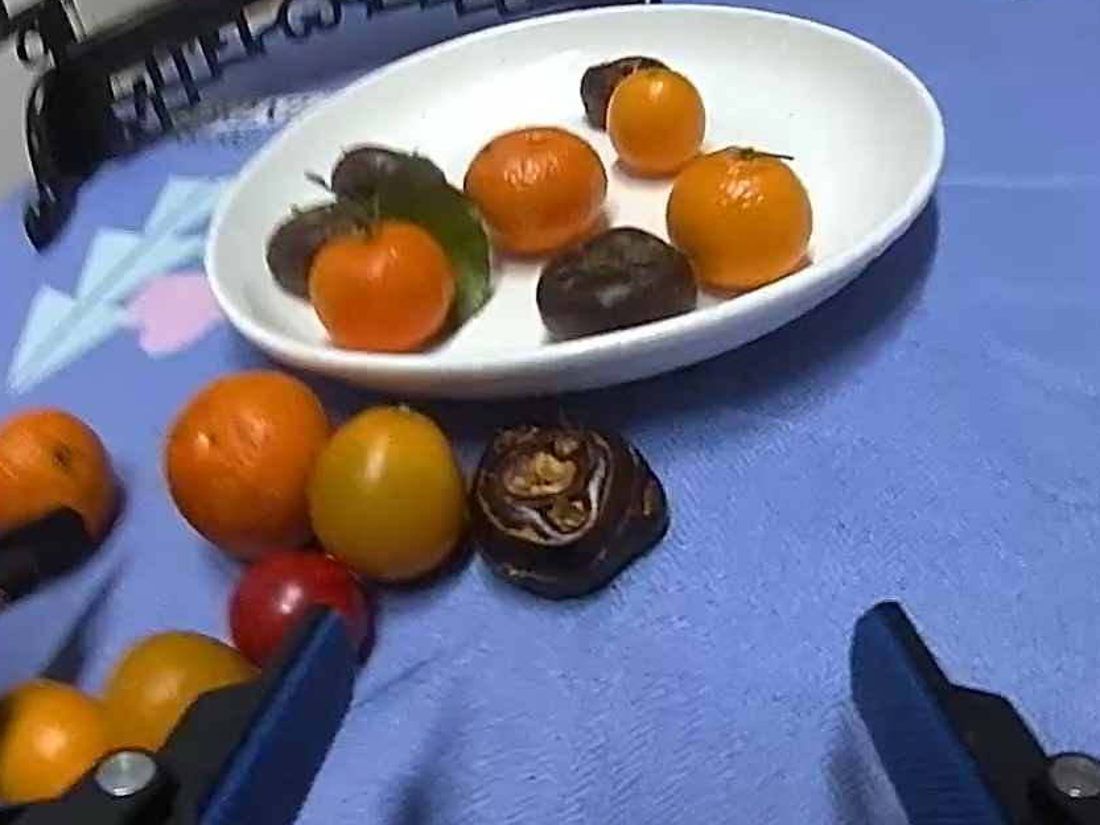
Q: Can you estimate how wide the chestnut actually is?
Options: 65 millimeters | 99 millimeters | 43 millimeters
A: 43 millimeters
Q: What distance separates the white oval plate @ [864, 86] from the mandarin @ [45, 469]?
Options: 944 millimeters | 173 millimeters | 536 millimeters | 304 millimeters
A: 304 millimeters
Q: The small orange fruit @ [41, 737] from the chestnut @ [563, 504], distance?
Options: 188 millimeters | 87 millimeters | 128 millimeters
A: 128 millimeters
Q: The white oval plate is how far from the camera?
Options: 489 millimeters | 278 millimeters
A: 278 millimeters
